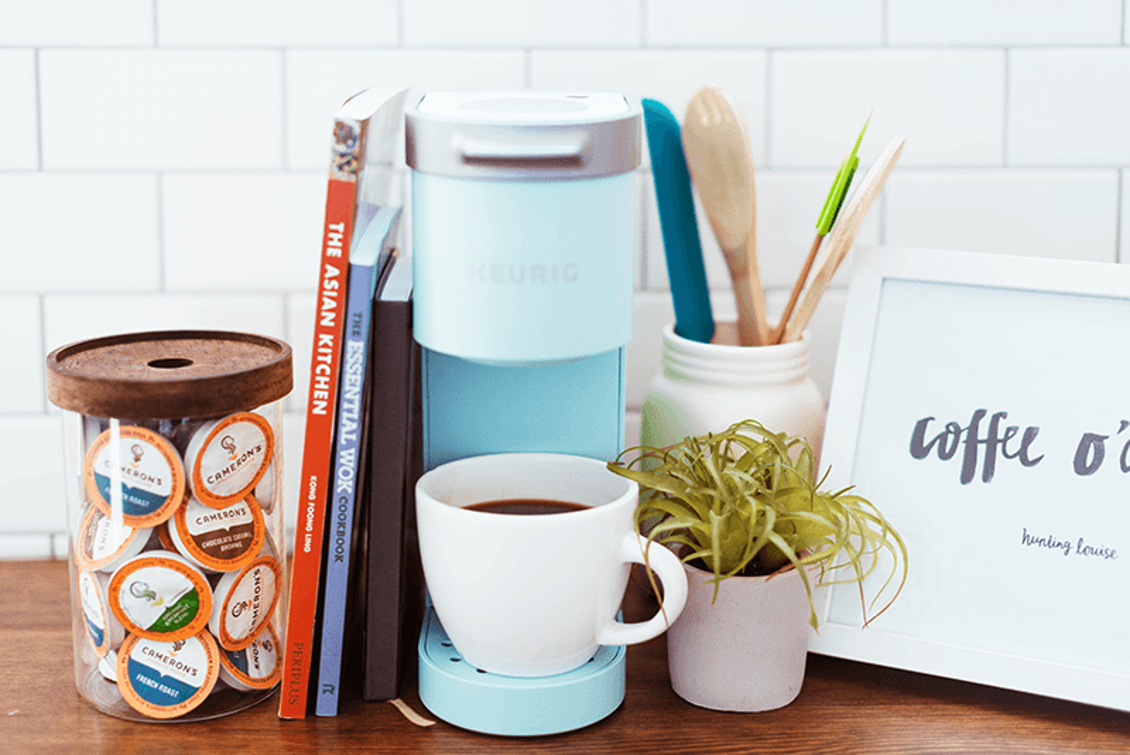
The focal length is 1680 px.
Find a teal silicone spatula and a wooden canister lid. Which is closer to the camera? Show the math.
Teal silicone spatula: at (677, 224), depth ≈ 92.5 cm
Wooden canister lid: at (168, 373), depth ≈ 80.4 cm
Compare the depths: 80.4 < 92.5
Closer: wooden canister lid
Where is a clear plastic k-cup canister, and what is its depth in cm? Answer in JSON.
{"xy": [174, 518], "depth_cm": 80.8}
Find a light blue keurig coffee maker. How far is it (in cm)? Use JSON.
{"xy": [524, 330], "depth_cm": 77.5}
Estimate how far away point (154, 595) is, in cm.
81.1
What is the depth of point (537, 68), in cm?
99.8
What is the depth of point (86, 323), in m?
1.021
